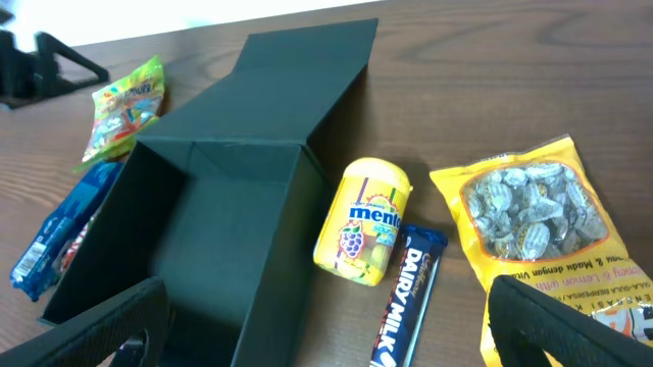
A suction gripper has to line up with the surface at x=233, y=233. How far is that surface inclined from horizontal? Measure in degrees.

About 1°

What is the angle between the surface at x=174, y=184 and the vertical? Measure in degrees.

About 2°

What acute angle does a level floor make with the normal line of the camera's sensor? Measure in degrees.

About 56°

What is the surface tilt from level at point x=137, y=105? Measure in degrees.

About 11°

